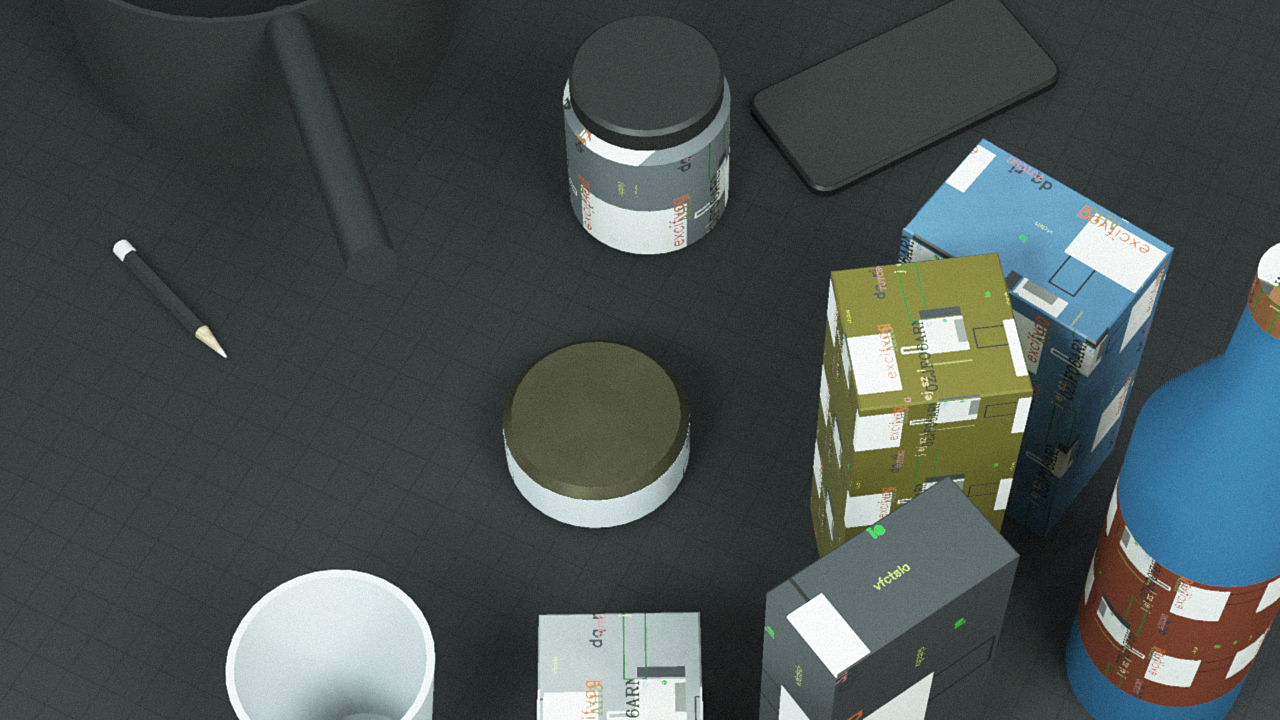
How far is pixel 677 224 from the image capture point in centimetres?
113.0

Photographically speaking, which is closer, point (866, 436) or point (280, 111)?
point (866, 436)

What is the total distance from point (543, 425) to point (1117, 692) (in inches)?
10.96

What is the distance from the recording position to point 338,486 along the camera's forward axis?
1.087 metres

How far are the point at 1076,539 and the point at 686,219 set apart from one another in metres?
0.239

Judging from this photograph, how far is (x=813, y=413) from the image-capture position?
1.103 metres

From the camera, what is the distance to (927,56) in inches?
47.53

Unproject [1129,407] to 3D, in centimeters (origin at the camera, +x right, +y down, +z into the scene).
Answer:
(23.0, 2.2, 110.2)

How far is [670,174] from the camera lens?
3.592 feet

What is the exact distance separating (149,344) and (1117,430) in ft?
1.508

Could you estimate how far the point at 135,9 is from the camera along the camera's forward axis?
1.093 metres

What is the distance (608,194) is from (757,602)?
208mm

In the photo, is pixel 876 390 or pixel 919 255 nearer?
pixel 876 390

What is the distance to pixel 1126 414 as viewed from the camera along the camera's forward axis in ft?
3.609

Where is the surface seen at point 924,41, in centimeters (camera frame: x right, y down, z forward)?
(14.7, -16.4, 121.3)

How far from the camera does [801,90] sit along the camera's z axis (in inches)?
47.11

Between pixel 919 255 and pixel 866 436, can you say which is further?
pixel 919 255
